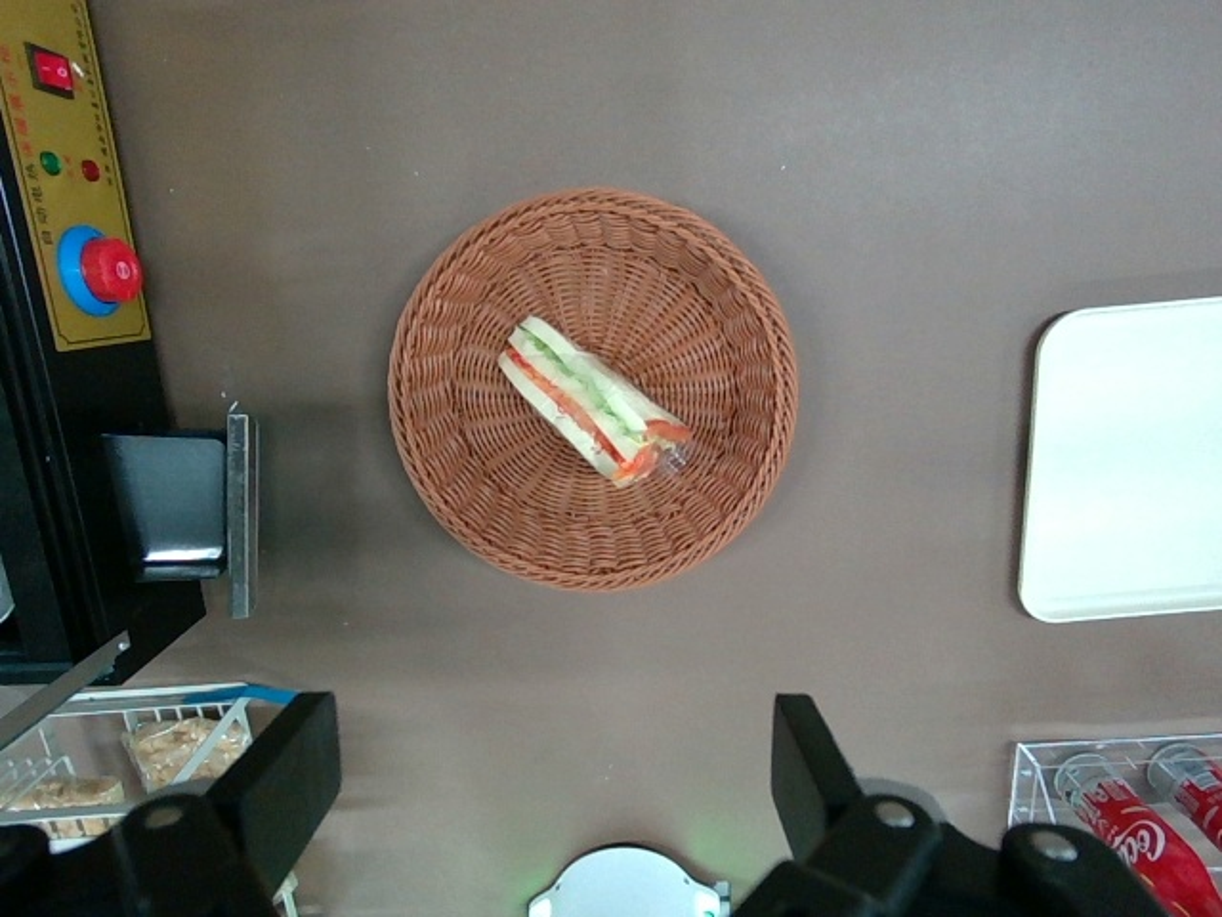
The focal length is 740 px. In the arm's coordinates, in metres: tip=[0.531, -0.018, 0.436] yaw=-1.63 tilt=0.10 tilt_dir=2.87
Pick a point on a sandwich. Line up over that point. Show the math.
Sandwich: pixel (587, 402)
Going straight down, the gripper lands at: (605, 414)
Gap right in the picture ≈ -0.012 m
Gap up in the picture ≈ 0.005 m
Picture right, in the arm's axes = (cos(yaw), sin(yaw)) = (cos(-1.63), sin(-1.63)) = (-0.059, -0.998)
Picture up, in the arm's axes = (-sin(yaw), cos(yaw)) = (0.998, -0.059)
Move = gap right × picture right + gap up × picture up = -0.012 × (-0.059, -0.998) + 0.005 × (0.998, -0.059) = (0.006, 0.012) m
Goal = tip + move = (0.531, -0.018) + (0.006, 0.012) = (0.537, -0.006) m
Distance to move = √(0.006² + 0.012²) = 0.013 m
Already lined up (within 0.02 m)? 0.013 < 0.02, so yes
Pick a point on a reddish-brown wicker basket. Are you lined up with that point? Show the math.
Reddish-brown wicker basket: pixel (736, 490)
Going straight down, the gripper lands at: (605, 414)
Gap right in the picture ≈ 0.097 m
Gap up in the picture ≈ -0.073 m
Picture right, in the arm's axes = (cos(yaw), sin(yaw)) = (cos(-1.63), sin(-1.63)) = (-0.059, -0.998)
Picture up, in the arm's axes = (-sin(yaw), cos(yaw)) = (0.998, -0.059)
Move = gap right × picture right + gap up × picture up = 0.097 × (-0.059, -0.998) + (-0.073) × (0.998, -0.059) = (-0.079, -0.092) m
Goal = tip + move = (0.531, -0.018) + (-0.079, -0.092) = (0.452, -0.110) m
Distance to move = √((-0.079)² + (-0.092)²) = 0.121 m
Lined up (within 0.02 m)? 0.121 ≥ 0.02, so no
